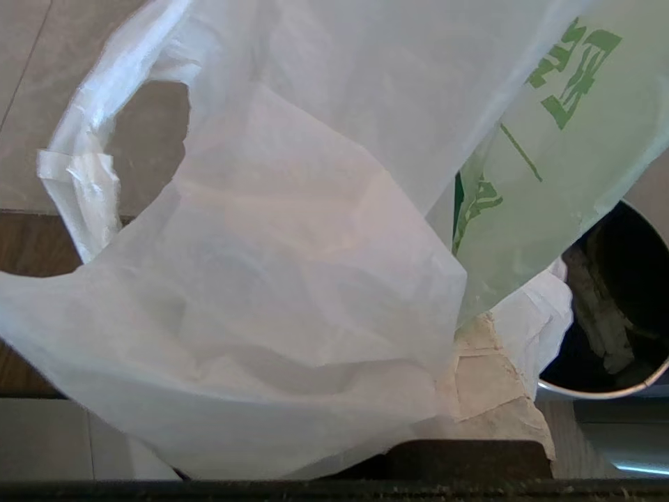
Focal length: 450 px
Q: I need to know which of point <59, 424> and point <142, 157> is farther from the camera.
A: Point <142, 157>
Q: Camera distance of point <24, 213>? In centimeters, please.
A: 74.6 centimeters
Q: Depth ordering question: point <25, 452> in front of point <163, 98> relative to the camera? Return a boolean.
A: True
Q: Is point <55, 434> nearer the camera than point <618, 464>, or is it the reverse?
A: Point <55, 434>
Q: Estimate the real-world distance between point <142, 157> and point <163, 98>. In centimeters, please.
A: 12.3 centimeters
